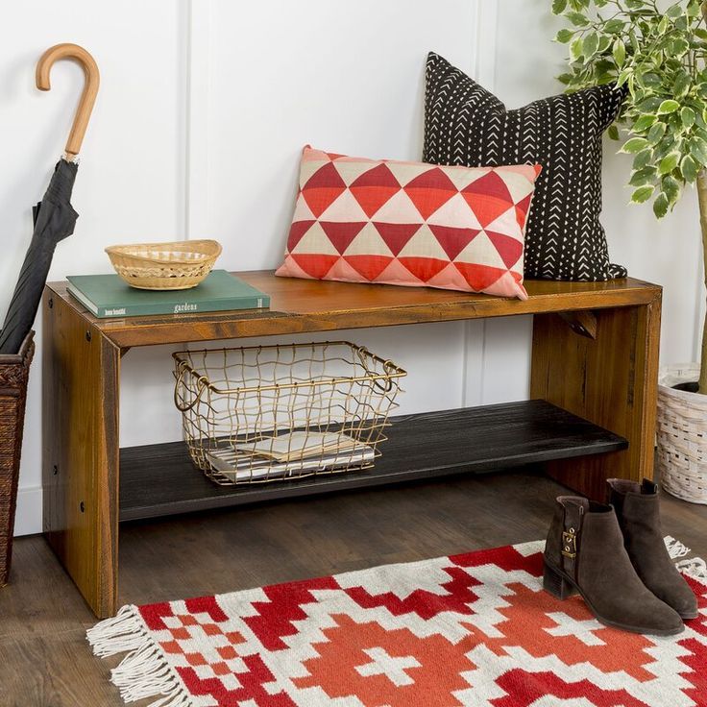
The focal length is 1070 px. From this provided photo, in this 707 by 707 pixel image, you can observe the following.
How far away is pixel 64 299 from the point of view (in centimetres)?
212

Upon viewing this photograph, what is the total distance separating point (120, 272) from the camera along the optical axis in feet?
6.80

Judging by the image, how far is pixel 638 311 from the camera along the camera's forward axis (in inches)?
97.8

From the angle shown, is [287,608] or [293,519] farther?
[293,519]

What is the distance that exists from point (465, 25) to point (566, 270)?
674 millimetres

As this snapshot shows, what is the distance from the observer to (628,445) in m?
2.57

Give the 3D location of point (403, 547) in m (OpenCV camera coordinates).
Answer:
(0.11, 0.43, 2.36)

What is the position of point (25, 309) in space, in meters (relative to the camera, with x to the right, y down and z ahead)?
(-0.64, -0.09, 2.07)

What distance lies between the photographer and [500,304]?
227cm

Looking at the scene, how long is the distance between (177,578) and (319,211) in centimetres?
85

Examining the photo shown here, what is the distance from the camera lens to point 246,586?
215 centimetres

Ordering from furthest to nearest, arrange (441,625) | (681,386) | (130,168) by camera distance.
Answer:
(681,386) > (130,168) > (441,625)

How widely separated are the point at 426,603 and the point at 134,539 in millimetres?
688

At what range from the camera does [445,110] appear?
252cm

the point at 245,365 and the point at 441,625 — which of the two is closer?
the point at 441,625

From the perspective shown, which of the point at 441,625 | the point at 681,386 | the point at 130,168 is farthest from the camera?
the point at 681,386

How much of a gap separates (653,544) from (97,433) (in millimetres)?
1080

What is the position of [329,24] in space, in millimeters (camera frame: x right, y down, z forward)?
(-57, -763, 2473)

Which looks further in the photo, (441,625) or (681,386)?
(681,386)

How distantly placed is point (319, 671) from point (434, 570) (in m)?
0.48

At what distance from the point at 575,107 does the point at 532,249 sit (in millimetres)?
352

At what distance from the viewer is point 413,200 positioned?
7.59ft

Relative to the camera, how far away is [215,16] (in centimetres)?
235
